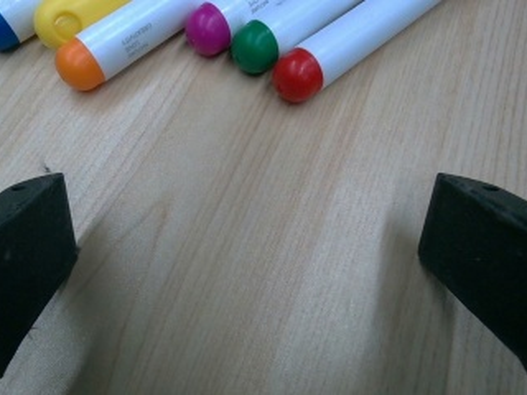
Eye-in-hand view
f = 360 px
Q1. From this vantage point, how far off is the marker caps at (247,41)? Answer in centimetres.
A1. 11 cm

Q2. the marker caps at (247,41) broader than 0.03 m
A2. no

